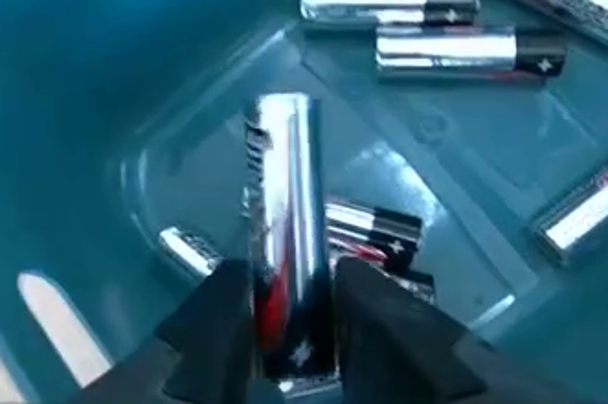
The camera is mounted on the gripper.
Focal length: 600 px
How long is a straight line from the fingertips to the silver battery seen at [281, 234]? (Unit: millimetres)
About 15 millimetres straight-line.
